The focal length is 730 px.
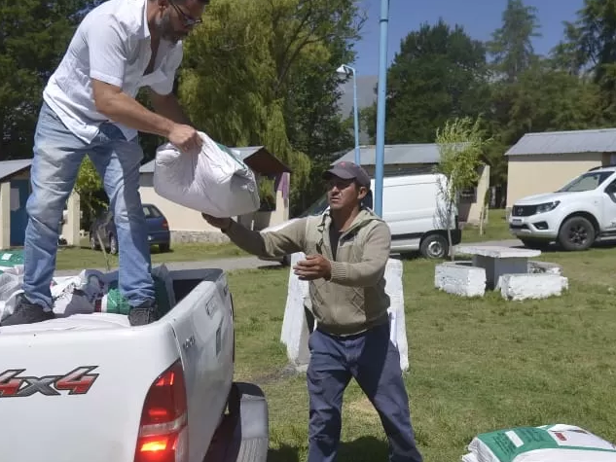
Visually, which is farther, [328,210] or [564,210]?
[564,210]

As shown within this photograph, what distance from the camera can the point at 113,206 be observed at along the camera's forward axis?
3.37 metres

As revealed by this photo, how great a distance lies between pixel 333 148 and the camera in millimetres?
50704

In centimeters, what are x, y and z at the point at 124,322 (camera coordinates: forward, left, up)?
(313, 81, -40)

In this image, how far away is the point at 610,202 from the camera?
61.8 ft

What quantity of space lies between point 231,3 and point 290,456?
2854 cm

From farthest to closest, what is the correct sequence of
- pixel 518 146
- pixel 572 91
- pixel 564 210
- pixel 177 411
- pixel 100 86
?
1. pixel 572 91
2. pixel 518 146
3. pixel 564 210
4. pixel 100 86
5. pixel 177 411

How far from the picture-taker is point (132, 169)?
3455mm

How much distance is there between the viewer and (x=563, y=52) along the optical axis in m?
61.7

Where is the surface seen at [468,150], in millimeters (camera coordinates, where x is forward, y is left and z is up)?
(19629, -4177, 2107)

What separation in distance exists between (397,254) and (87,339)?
56.9 ft

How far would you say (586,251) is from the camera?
18605 mm

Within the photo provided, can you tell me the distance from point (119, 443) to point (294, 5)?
1256 inches

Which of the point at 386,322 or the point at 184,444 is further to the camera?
the point at 386,322

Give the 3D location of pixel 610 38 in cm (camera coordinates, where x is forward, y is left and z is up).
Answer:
(5680, -2237, 1429)

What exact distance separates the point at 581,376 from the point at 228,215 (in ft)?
15.9

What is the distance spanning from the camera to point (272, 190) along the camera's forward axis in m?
26.9

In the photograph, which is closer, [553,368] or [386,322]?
[386,322]

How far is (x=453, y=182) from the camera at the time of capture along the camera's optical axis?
63.2 ft

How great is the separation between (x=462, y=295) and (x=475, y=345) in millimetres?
3533

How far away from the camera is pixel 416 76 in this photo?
63508 millimetres

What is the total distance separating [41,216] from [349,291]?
1674mm

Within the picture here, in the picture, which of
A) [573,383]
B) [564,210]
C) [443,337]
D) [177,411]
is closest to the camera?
[177,411]
